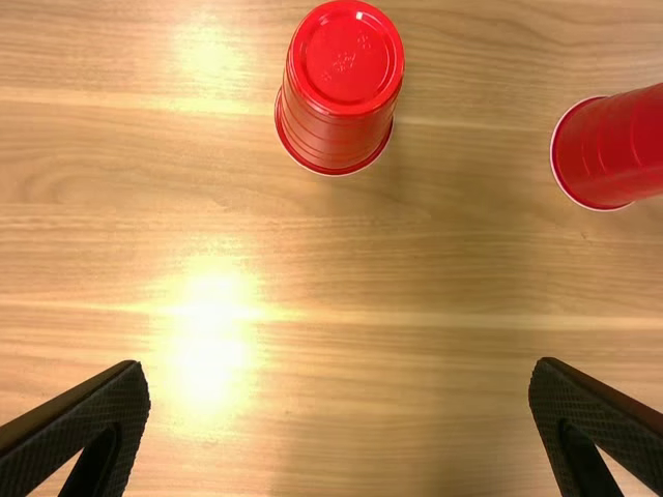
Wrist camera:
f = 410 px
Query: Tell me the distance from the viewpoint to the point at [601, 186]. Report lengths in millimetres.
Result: I'd estimate 309 millimetres.
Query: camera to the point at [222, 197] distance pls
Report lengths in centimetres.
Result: Approximately 32 centimetres.
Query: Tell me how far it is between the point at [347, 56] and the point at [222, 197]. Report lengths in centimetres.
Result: Looks like 16 centimetres.
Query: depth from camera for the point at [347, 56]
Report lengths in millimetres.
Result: The depth is 212 millimetres.
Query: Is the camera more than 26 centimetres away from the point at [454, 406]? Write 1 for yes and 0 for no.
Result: 1
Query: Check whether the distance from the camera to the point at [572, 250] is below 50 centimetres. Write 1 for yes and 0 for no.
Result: 1
